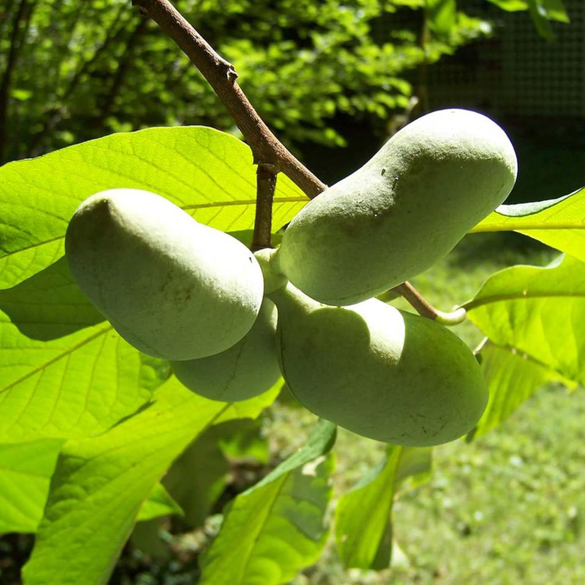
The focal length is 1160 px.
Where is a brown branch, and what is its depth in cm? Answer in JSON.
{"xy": [264, 206], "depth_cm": 45.0}
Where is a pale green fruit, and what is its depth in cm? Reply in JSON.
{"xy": [399, 208], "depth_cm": 39.1}
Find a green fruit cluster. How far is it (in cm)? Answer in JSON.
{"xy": [311, 285], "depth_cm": 40.9}
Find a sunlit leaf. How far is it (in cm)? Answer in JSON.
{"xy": [509, 383], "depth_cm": 65.9}
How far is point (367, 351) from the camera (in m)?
0.428
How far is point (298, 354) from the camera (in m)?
0.438
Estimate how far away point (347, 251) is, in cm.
39.1
